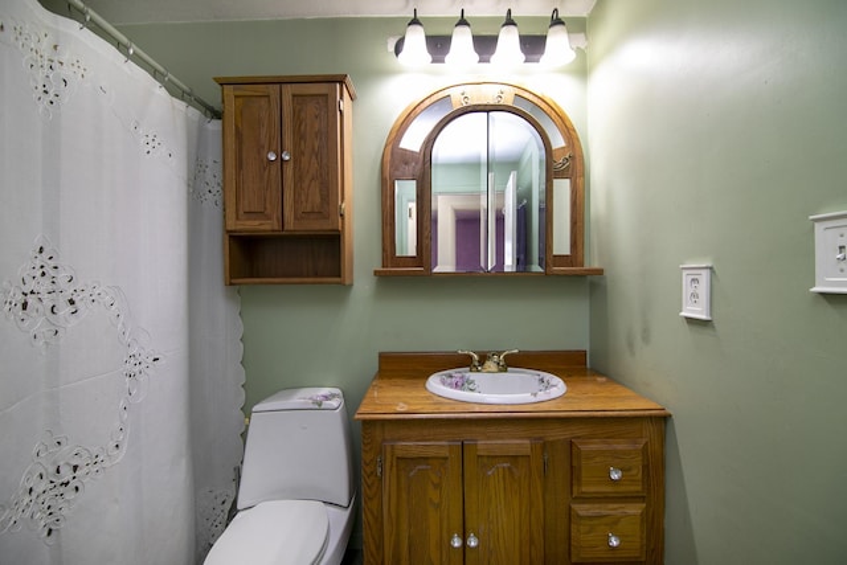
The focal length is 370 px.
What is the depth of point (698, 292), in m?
0.941
